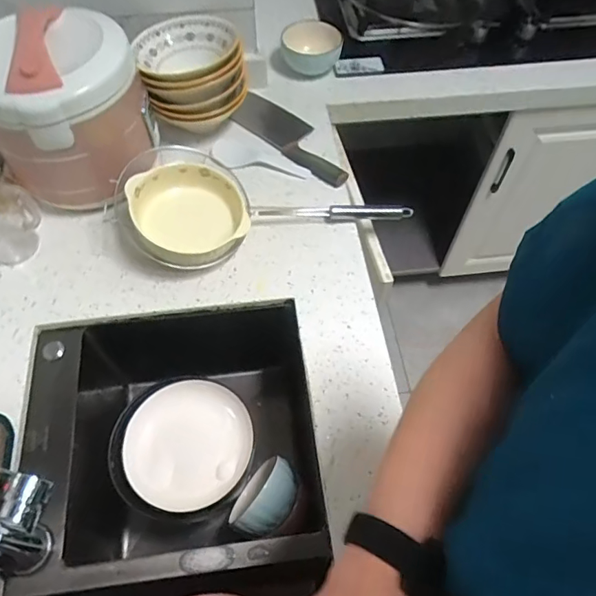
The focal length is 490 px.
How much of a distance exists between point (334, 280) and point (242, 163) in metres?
0.29

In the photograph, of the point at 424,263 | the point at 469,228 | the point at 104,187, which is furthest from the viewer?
the point at 424,263

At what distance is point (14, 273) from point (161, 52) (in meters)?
0.44

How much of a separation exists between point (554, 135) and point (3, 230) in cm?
111.8

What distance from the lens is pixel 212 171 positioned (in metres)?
0.76

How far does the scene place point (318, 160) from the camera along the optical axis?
851mm

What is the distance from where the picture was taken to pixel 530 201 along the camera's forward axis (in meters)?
1.32

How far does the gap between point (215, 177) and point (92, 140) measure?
0.19 m

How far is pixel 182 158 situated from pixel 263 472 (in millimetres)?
495

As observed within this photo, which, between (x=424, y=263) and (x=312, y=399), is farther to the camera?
(x=424, y=263)

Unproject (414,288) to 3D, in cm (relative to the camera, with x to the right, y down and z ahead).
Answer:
(38.8, -2.9, 163.8)

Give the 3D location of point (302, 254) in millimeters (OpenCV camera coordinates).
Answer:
(7, -67, 773)

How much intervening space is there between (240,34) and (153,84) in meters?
0.21

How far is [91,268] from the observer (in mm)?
753

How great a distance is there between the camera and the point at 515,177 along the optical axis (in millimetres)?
1225

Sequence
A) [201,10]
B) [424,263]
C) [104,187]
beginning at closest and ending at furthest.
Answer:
[104,187] → [201,10] → [424,263]

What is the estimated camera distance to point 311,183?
841mm

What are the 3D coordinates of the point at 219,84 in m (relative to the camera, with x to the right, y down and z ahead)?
(-0.126, -0.343, 0.813)

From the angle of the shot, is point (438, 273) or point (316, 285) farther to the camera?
point (438, 273)

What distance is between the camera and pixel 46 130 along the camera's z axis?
657 millimetres

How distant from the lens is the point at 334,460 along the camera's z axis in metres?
0.59

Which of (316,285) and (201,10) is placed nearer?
(316,285)

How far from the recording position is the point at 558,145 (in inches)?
45.37
